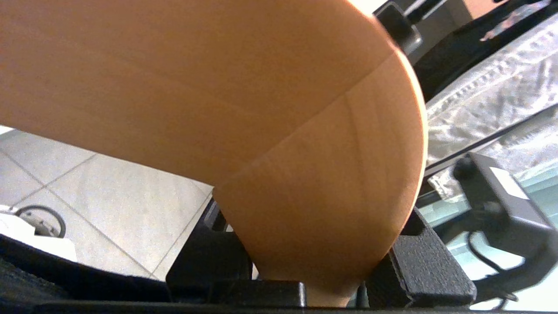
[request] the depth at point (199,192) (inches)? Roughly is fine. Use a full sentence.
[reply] From the viewpoint of this photo, point (199,192) is 73 in away.
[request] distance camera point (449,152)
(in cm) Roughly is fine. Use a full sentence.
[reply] Seen from the camera, point (449,152) lies at a depth of 82 cm.
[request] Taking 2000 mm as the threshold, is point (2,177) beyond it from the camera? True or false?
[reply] false
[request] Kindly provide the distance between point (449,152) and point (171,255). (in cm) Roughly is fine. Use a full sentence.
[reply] Going straight from point (449,152) to point (171,255) covers 131 cm.
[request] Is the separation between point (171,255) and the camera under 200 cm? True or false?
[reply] true
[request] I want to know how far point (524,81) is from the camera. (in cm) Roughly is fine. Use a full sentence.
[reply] In this image, the depth of point (524,81) is roughly 71 cm.
